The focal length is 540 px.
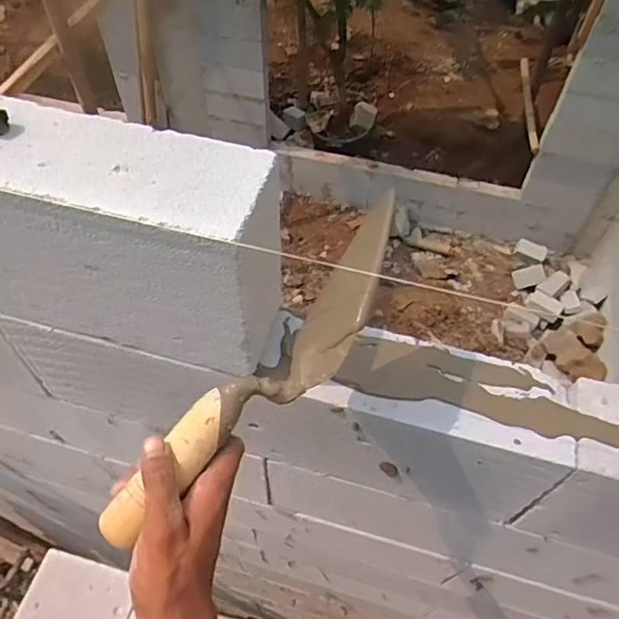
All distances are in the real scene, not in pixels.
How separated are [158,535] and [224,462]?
0.068 m

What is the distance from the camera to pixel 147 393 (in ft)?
2.214

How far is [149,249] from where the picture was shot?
1.348 ft

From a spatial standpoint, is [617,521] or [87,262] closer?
[87,262]

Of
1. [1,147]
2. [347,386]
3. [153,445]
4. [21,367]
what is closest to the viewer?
[153,445]

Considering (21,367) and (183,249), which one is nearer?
(183,249)

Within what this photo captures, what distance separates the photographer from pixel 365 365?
55.0 centimetres

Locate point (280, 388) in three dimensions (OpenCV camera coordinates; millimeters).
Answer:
(-21, 59, 405)

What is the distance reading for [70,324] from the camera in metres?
0.556

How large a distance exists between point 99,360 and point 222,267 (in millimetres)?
281

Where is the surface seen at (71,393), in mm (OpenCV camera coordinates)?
(-318, 113, 728)

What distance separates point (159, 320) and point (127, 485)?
16.5 centimetres

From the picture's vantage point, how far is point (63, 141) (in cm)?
43.4

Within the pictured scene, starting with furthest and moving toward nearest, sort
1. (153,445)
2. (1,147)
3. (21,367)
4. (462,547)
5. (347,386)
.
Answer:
(462,547)
(21,367)
(347,386)
(1,147)
(153,445)

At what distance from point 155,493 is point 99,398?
414 millimetres

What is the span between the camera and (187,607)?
0.345m

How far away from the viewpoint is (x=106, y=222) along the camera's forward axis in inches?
15.58

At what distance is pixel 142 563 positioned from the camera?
0.339m

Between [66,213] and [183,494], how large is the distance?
0.222 m

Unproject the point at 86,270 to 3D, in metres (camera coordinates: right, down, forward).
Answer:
(-0.190, -0.033, 0.463)

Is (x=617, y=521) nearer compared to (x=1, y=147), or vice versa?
(x=1, y=147)

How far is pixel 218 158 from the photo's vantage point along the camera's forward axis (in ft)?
1.397
